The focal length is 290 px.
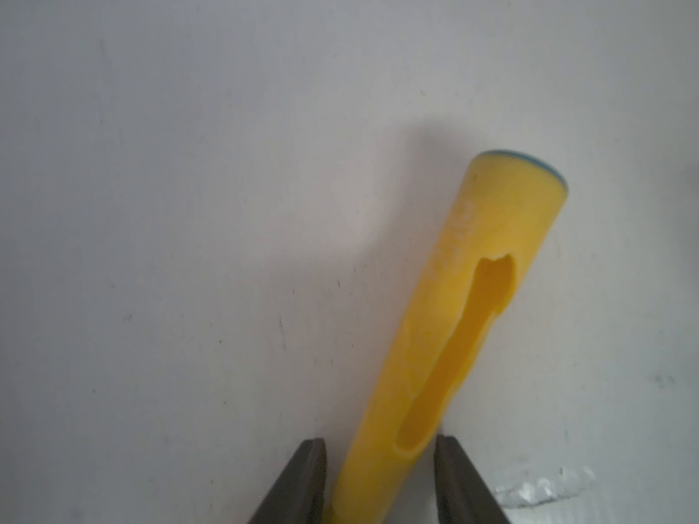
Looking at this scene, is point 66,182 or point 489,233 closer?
point 489,233

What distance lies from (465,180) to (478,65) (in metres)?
0.060

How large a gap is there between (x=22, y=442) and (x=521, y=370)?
176 mm

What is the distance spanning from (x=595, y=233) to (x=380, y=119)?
3.47 inches

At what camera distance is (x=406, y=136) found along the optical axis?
11.4 centimetres

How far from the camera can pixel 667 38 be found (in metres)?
0.118

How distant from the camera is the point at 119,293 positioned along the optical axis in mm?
108

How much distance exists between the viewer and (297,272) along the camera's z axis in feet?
0.354

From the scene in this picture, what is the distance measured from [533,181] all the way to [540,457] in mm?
85

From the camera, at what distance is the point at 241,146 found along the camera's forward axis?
0.116 meters

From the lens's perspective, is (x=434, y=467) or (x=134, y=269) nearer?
(x=434, y=467)

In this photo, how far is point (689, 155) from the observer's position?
0.110 meters

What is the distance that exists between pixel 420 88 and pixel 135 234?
121 mm

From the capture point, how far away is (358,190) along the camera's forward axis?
112 mm

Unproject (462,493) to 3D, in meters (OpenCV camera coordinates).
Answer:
(0.026, 0.049, 0.064)

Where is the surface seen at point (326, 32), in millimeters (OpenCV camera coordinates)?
(-9, -86, 122)

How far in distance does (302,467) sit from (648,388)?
118 millimetres

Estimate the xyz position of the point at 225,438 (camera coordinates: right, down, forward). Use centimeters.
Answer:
(-4.3, 5.8, 10.0)

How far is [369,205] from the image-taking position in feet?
0.363

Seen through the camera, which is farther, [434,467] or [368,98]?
[368,98]

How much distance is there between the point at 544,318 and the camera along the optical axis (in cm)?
10.1
